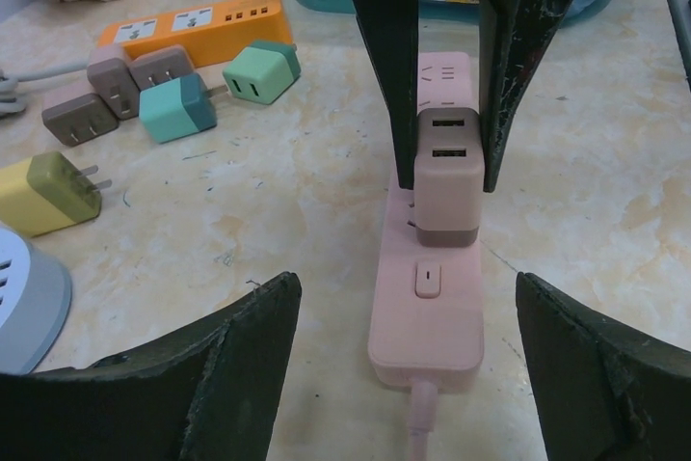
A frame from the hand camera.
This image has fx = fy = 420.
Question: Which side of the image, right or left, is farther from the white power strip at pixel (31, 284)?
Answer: Right.

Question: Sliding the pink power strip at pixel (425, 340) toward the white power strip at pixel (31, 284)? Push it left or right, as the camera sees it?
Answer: Left.

